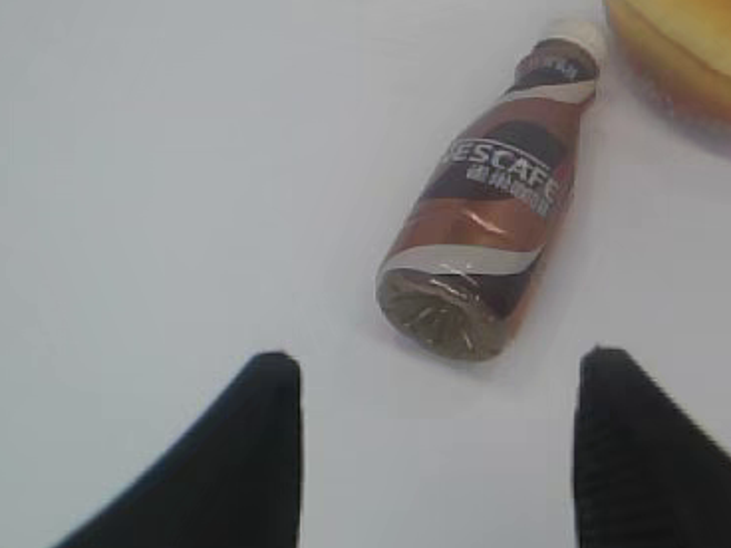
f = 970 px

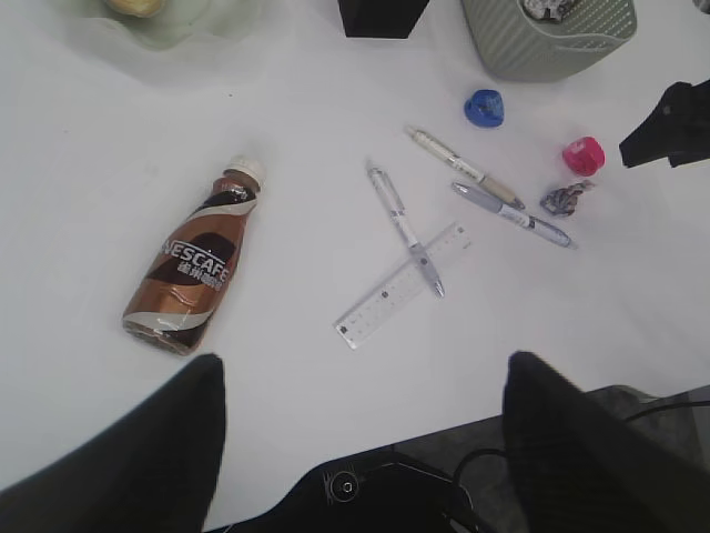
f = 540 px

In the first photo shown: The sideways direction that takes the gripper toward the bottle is right.
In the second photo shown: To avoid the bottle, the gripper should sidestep right.
